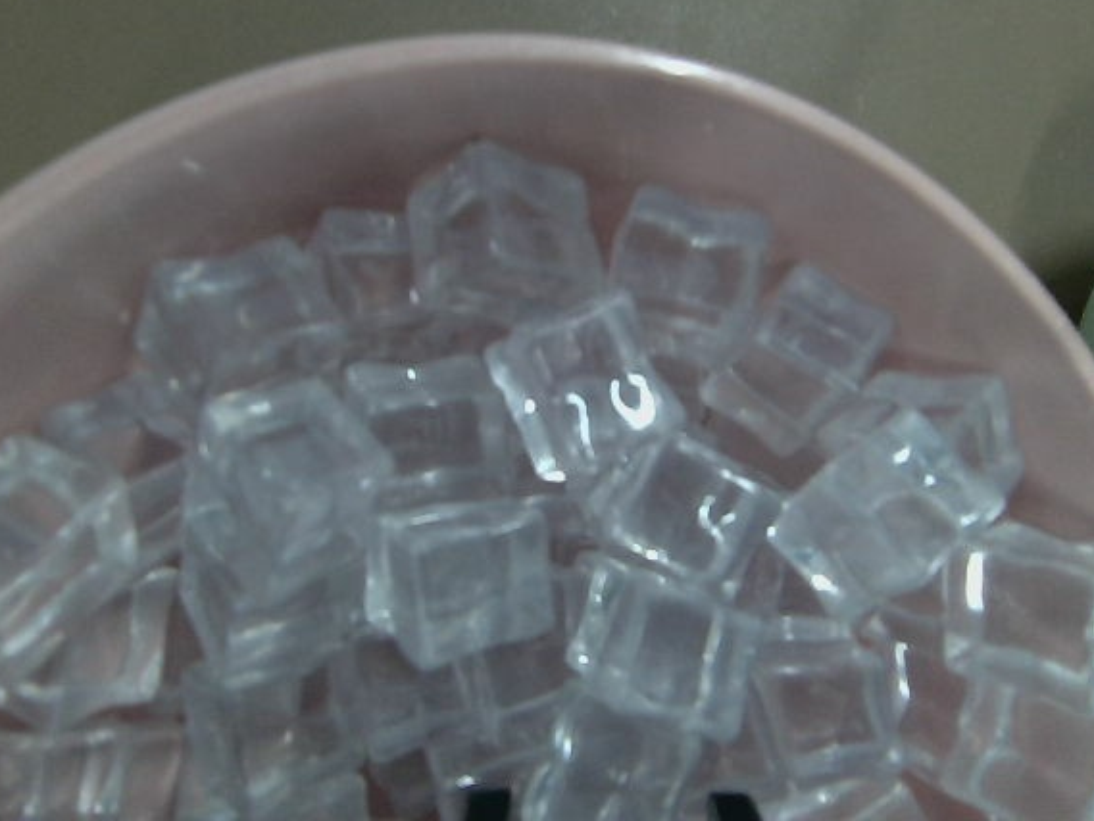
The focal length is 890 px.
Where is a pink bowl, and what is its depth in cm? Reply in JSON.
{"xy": [25, 297], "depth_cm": 10.7}
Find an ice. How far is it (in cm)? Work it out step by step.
Position in the image: (1046, 614)
Opposite edges: (1031, 689), (1062, 540)
Span in the image = √((1062 − 1031)² + (689 − 540)²) = 152 px
Real span ≈ 2.5 cm
Depth = focal length × real span ÷ span in the image = 890 × 2.5 ÷ 152 = 14.6 cm
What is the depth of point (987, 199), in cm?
25.5
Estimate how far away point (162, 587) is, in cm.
13.5
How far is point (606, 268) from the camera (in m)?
0.149
